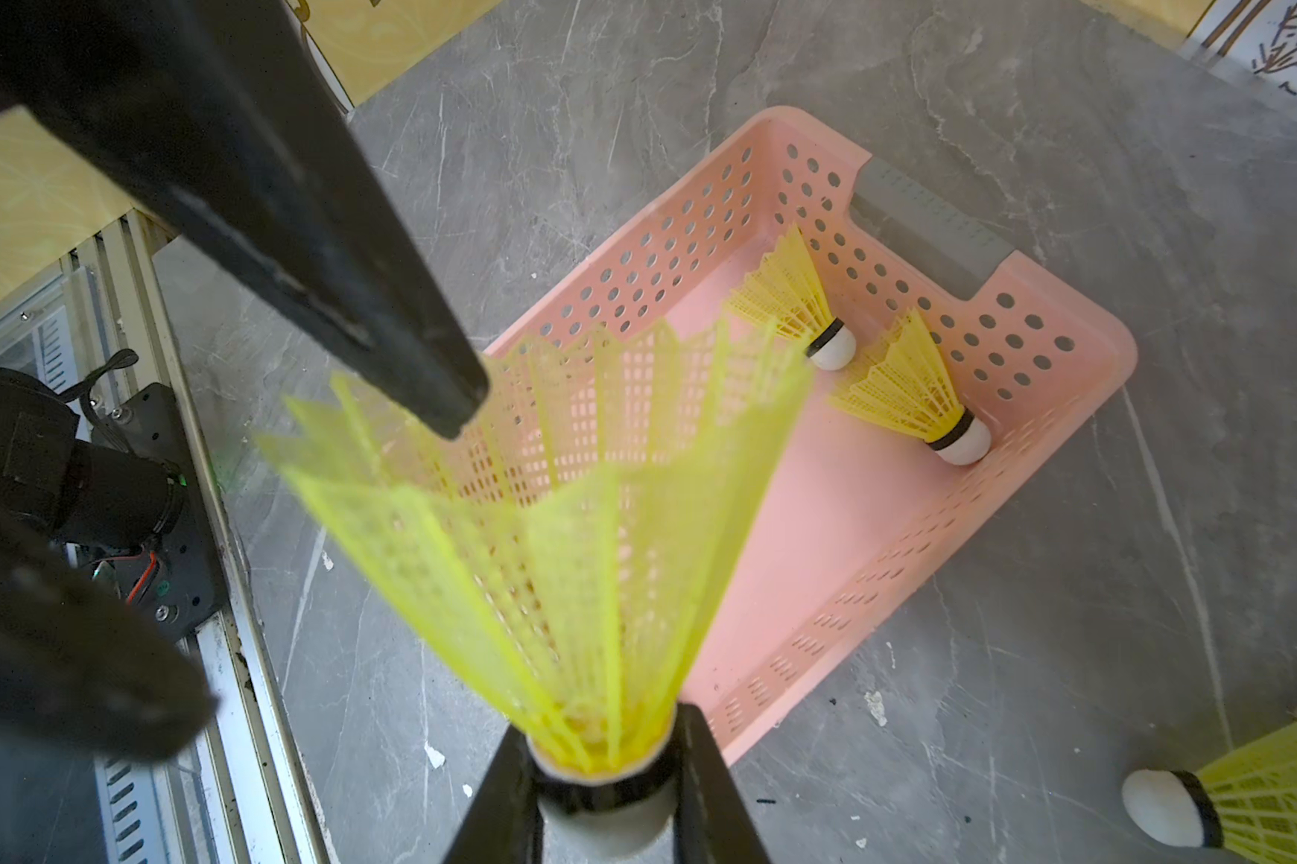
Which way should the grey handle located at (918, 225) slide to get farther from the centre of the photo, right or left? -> Right.
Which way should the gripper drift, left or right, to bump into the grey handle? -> Right.
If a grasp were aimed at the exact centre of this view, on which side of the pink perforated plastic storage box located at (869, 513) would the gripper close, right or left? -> Left.
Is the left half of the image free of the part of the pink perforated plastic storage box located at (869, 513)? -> Yes.
